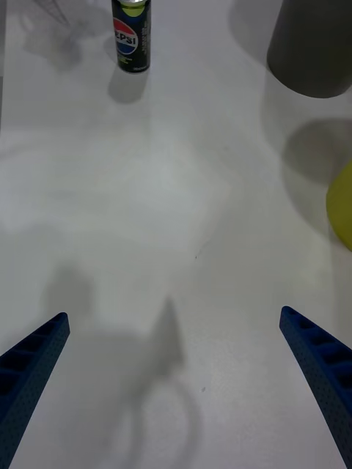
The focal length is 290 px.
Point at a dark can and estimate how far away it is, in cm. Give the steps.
Position in the image: (132, 25)
Opposite edges: (115, 36), (149, 36)
Size in the image = 149 − 115 = 34 px
Physical size ≈ 4.8 cm
Depth = focal length × physical size ÷ size in the image = 290 × 4.8 ÷ 34 = 40.9 cm
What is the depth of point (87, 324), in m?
0.30
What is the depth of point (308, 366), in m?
0.12
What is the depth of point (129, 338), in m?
0.30
